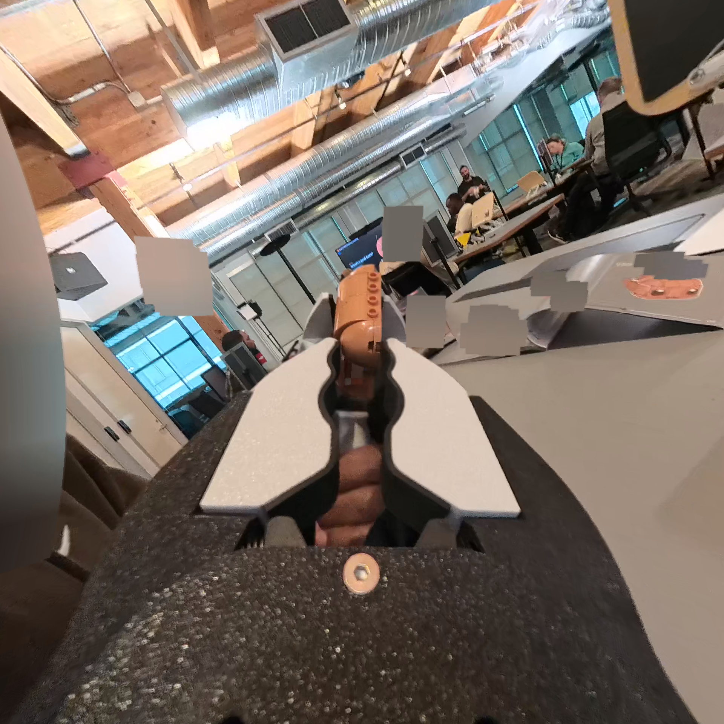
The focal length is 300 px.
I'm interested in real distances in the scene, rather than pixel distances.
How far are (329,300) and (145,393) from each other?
4413 mm

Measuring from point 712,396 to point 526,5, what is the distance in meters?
6.599

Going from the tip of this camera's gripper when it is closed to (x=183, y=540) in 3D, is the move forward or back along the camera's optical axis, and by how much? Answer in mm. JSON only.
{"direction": "back", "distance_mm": 87}

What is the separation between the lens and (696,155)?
9.692ft

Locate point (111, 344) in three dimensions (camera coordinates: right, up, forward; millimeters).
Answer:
(-3501, 245, 4238)

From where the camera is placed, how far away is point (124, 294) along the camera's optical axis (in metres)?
3.779

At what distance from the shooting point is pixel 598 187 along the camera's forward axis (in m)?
3.080

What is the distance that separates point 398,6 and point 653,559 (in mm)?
3724

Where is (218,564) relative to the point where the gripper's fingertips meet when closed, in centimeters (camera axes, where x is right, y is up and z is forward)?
(-2.3, -4.2, -9.4)

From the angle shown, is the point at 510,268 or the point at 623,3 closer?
the point at 623,3

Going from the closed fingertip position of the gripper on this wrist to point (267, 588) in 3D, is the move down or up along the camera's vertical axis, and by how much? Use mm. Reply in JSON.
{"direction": "down", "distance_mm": 44}

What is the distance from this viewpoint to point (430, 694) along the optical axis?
0.127 ft

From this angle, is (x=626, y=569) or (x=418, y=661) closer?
(x=418, y=661)

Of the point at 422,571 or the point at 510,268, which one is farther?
the point at 510,268

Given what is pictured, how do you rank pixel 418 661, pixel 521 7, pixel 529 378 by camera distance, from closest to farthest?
pixel 418 661 < pixel 529 378 < pixel 521 7

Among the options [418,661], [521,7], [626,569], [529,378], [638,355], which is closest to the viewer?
[418,661]

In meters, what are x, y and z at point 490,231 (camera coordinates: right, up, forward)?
(1.191, 1.209, 2.819)

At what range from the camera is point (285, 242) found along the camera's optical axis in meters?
3.450

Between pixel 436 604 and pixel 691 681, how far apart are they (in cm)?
14.1

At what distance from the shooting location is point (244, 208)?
14.536 ft

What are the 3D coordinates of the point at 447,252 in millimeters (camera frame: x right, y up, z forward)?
(579, 743, 2060)

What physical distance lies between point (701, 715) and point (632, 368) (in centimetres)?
21.4

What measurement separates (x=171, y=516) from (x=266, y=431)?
0.087 feet

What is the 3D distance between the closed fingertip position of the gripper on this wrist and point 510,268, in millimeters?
762

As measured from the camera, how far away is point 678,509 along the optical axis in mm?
150

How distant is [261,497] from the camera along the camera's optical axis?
65 millimetres

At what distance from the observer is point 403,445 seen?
3.07 inches
